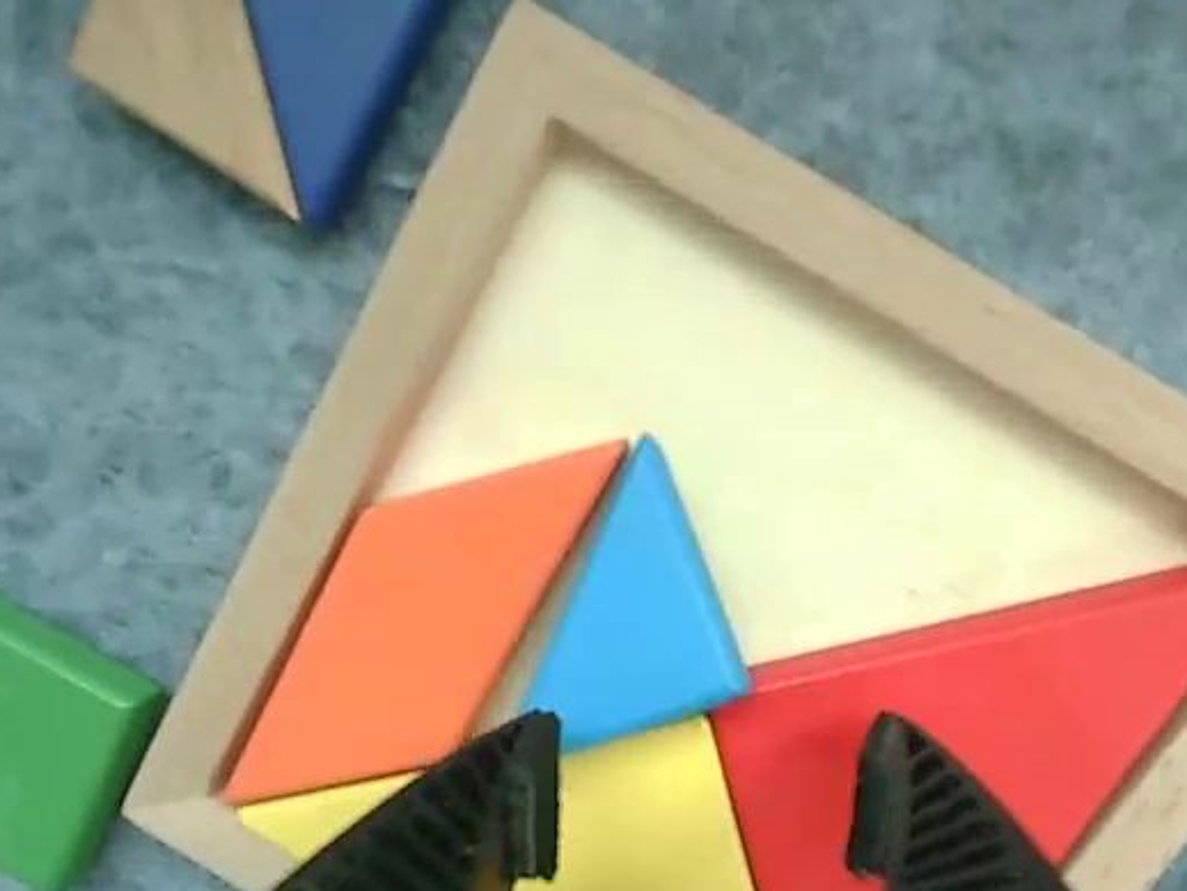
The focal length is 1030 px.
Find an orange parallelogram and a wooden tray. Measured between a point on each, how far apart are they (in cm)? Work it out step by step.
Orange parallelogram: at (427, 605), depth ≈ 13.3 cm
Wooden tray: at (427, 296), depth ≈ 12.5 cm
Difference in the image plane ≈ 3.8 cm
Depth difference = 13.3 - 12.5 = 0.8 cm
Total distance = sqrt(difference in the image plane^2 + depth difference^2) = sqrt(3.8^2 + 0.8^2) = 3.9 cm
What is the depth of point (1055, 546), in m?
0.127
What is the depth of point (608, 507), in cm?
12.8
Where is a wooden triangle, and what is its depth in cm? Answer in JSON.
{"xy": [186, 72], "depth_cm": 12.3}
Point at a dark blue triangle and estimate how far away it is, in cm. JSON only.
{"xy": [349, 81], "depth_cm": 12.1}
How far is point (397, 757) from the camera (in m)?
0.138
